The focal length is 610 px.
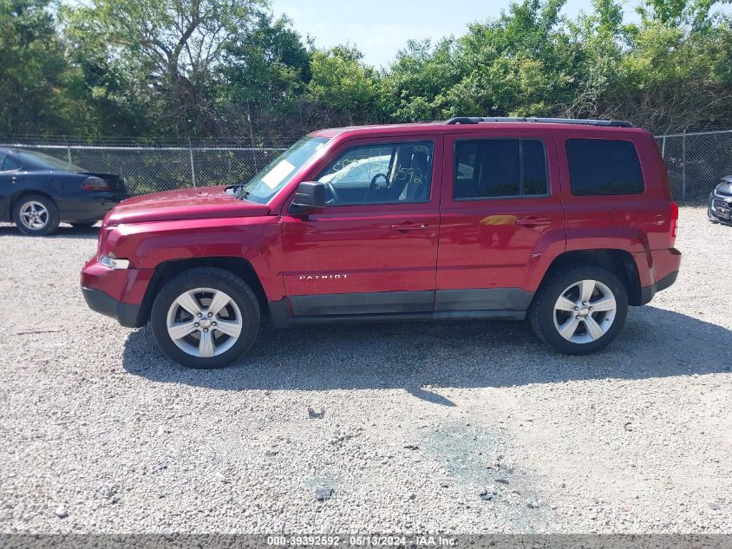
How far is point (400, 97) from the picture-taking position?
15.7 meters

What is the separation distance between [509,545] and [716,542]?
978 mm

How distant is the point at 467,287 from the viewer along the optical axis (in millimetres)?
4910

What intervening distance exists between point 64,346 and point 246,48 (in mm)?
12409

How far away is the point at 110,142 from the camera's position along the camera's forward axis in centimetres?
1610

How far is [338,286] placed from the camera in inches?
188

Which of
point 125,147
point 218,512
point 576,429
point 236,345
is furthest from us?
point 125,147

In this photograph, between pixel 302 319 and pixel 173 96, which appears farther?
pixel 173 96

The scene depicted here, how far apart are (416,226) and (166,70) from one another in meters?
13.3

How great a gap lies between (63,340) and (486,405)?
12.0 feet

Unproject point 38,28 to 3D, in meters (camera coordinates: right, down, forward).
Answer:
(-8.90, -6.69, 16.51)

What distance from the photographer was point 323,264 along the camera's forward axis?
15.4 ft

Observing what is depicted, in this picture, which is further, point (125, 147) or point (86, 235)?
point (125, 147)

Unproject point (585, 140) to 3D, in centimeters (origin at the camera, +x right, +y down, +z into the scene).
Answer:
(183, -112, 507)

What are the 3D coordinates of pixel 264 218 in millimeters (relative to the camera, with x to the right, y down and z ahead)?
(-773, -432, 4649)

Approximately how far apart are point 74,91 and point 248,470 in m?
15.3

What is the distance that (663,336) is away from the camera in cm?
560

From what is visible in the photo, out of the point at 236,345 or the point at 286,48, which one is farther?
the point at 286,48

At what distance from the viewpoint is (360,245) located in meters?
4.70

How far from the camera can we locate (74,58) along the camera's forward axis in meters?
15.9

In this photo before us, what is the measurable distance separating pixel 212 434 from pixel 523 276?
270 cm

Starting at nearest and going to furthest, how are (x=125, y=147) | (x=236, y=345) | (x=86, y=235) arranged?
1. (x=236, y=345)
2. (x=86, y=235)
3. (x=125, y=147)

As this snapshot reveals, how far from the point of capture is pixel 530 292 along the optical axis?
4987 mm
